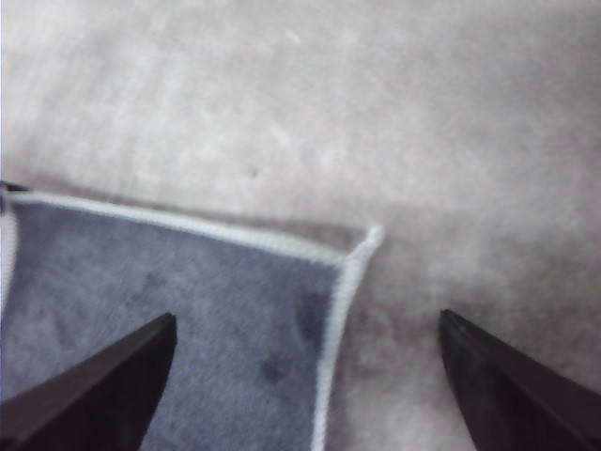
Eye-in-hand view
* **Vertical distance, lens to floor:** 129 millimeters
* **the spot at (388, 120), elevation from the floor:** 0 millimeters
